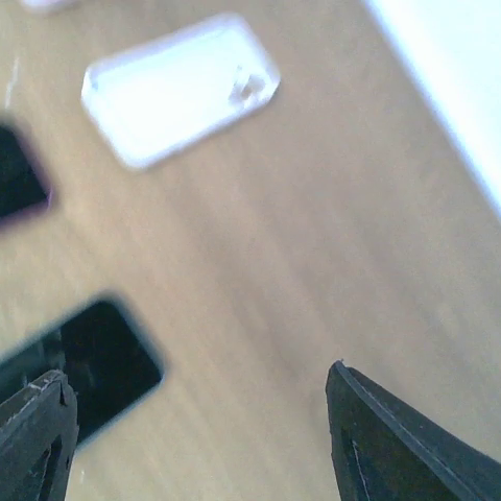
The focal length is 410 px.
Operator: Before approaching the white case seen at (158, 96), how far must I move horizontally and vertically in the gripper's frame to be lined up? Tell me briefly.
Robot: Go 1.4 inches left and 1.5 inches up.
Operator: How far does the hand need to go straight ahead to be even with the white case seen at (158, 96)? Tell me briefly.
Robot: Roughly 11.0 inches ahead of the tips.
